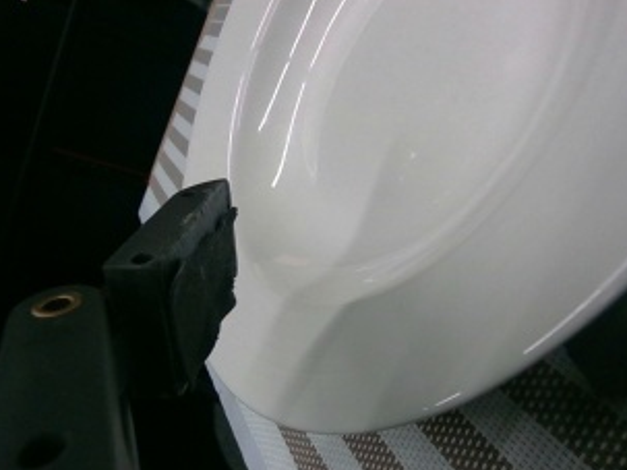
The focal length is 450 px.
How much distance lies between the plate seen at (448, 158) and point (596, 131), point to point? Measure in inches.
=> 2.0 in
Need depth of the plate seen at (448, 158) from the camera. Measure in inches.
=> 4.7 in
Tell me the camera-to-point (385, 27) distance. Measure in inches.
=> 6.1 in
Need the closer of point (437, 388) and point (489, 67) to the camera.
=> Point (437, 388)
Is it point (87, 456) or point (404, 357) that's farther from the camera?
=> Point (404, 357)
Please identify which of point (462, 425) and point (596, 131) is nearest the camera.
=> Point (596, 131)
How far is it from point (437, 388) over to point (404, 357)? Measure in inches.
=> 0.5 in
